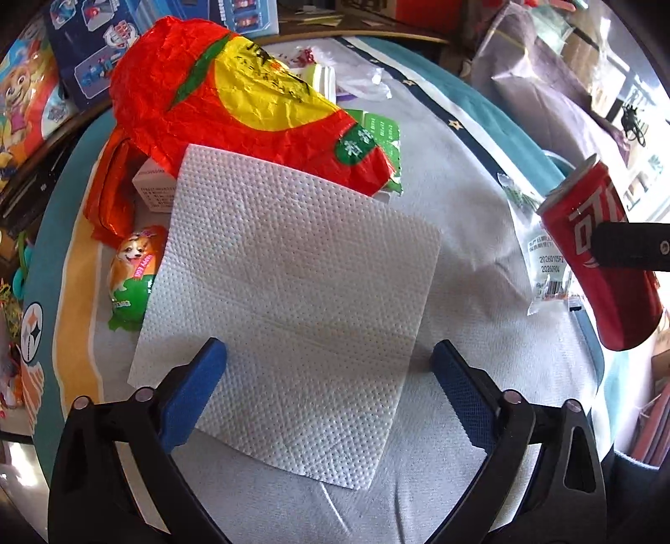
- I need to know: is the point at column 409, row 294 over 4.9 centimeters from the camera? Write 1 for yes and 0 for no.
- 1
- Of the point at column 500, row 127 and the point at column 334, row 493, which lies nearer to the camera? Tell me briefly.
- Going with the point at column 334, row 493.
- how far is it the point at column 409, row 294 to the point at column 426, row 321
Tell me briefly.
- About 1.7 centimeters.
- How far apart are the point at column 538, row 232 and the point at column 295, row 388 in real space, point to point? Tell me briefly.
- Somewhere around 16.6 centimeters.
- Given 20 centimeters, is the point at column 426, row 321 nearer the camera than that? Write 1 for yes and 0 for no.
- 1
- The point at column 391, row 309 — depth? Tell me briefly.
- Maybe 11.8 centimeters.
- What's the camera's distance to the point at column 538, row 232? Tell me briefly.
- 12.0 centimeters.
